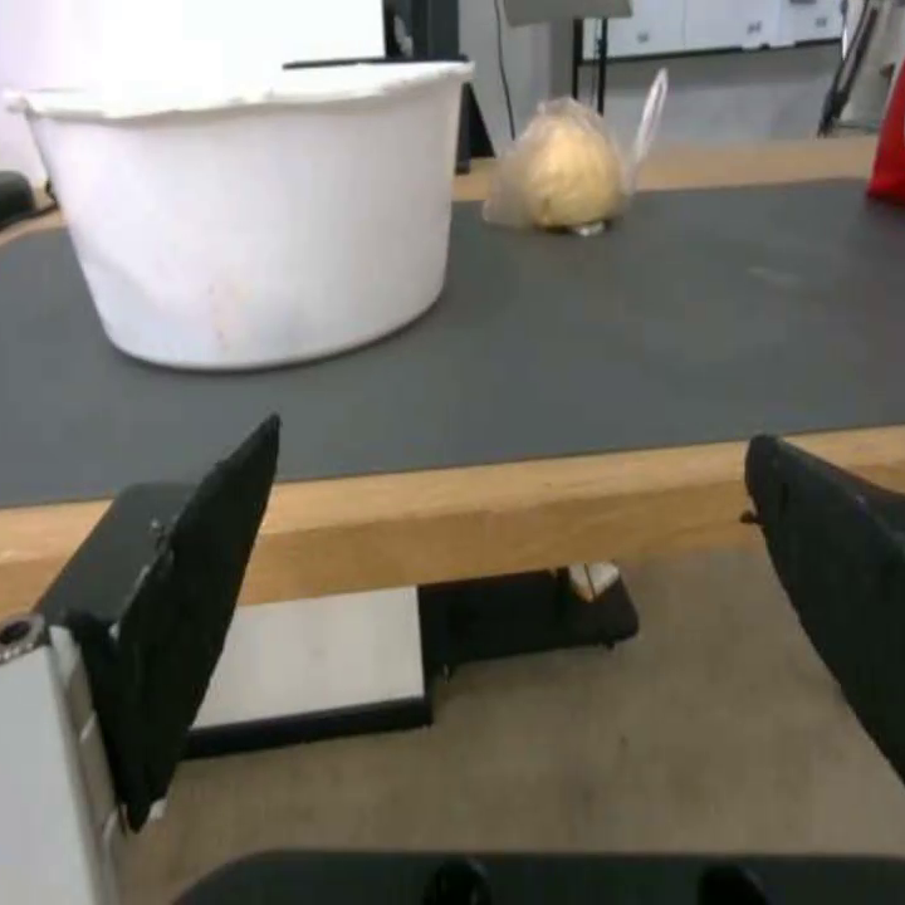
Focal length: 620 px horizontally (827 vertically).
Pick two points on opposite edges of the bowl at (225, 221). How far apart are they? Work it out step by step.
Real size ≈ 18.2 cm
Edges: (70, 238), (451, 197)
Apparent size = √((451 - 70)² + (238 - 197)²) = 383 px
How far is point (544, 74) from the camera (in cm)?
282.4
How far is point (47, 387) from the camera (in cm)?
28.7
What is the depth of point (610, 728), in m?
1.123
